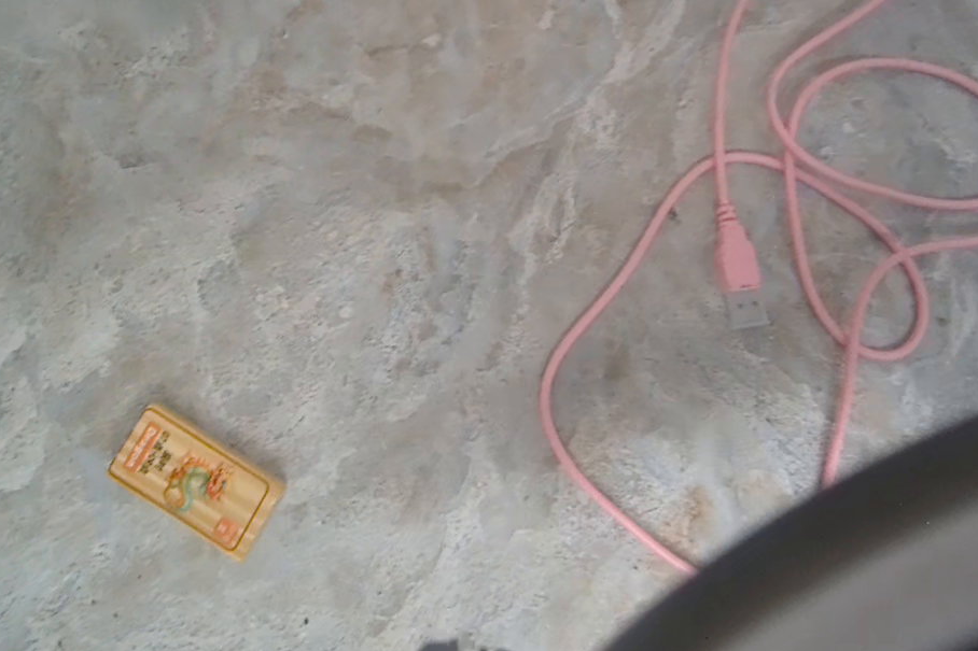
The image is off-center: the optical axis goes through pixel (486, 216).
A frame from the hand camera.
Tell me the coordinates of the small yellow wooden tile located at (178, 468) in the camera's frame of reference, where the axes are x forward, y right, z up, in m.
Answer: 0.270, -0.103, -0.071
